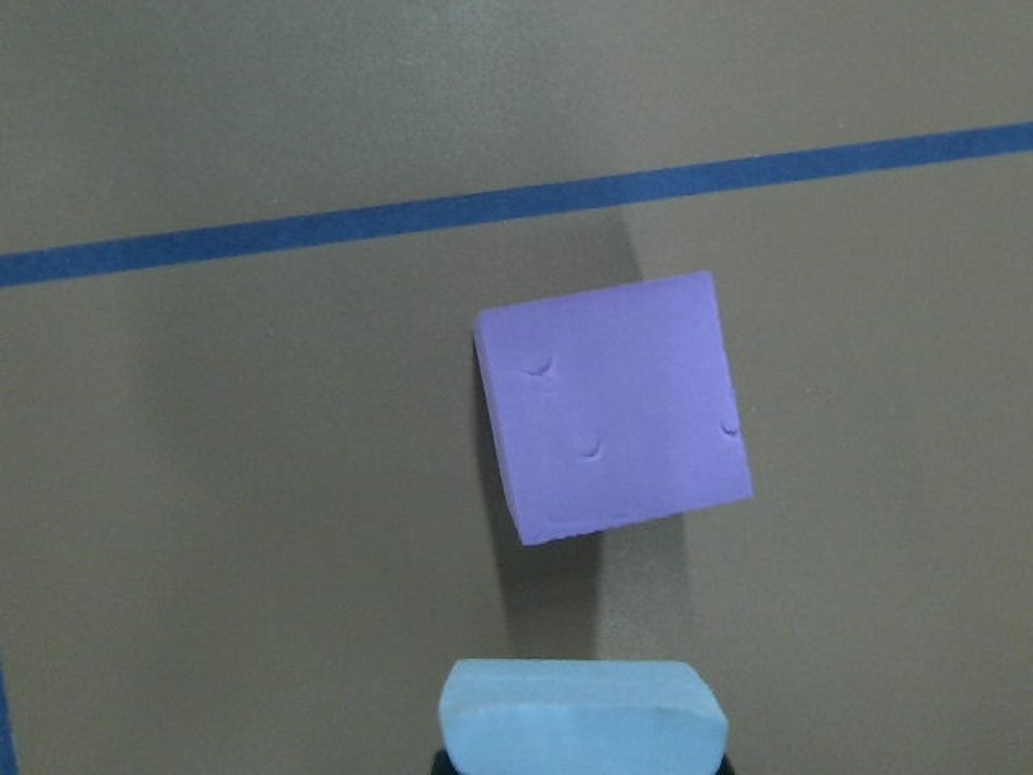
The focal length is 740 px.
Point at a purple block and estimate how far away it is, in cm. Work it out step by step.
Location: (610, 394)
Endpoints: (492, 430), (731, 384)
Apparent size = sqrt((731 - 492)**2 + (430 - 384)**2) = 243 px
Physical size ~ 6.3 cm
Depth = focal length * physical size / apparent size = 740 * 6.3 / 243 = 19.2 cm
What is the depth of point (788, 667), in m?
0.259
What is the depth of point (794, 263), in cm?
25.7
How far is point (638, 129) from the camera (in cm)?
25.1
